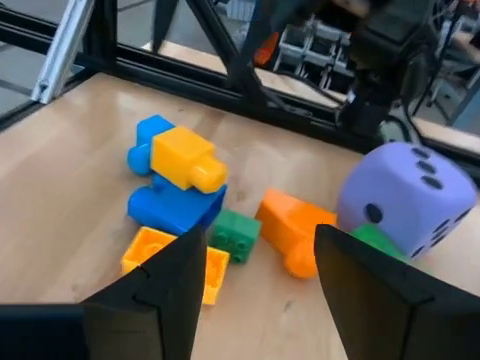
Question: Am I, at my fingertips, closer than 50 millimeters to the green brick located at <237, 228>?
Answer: no

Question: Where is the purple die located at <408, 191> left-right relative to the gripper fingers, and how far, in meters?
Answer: About 0.126 meters to the right.

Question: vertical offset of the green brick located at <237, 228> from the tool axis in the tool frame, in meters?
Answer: Go 0.058 meters down.

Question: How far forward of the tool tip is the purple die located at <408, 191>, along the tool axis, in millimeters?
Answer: Roughly 131 millimeters.

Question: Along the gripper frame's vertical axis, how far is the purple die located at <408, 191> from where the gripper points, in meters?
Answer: It's 0.037 meters down in the gripper's frame.

